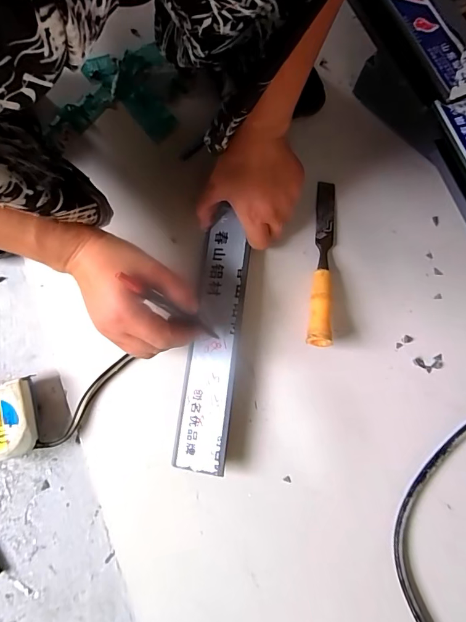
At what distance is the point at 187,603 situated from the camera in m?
0.403

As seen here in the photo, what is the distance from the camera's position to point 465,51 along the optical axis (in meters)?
0.337

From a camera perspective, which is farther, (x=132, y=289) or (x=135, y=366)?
(x=135, y=366)

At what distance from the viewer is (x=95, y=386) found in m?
0.423

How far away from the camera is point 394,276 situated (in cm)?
45.7

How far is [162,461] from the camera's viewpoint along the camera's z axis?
0.416 meters

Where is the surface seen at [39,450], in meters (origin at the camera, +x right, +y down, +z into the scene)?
(-0.194, 0.135, 0.418)

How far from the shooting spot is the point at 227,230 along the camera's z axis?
43.0 centimetres

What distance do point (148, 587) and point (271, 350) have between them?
24.4cm

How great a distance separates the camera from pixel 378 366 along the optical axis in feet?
1.424

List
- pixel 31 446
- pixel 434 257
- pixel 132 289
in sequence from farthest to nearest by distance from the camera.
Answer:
pixel 434 257, pixel 31 446, pixel 132 289

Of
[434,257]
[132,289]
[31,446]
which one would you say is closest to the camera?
[132,289]

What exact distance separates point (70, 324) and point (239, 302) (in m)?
0.188

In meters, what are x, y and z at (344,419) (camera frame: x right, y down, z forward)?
(0.111, 0.104, 0.415)

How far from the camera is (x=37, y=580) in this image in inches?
15.89

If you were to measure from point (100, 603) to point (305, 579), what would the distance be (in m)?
0.189

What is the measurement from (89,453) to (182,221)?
0.258 meters

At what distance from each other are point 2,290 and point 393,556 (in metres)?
0.479

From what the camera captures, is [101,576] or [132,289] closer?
[132,289]

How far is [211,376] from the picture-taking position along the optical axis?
0.410 m

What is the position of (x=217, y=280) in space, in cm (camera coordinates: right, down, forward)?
(-1.6, -3.6, 42.4)

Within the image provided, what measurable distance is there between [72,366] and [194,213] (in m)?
0.210
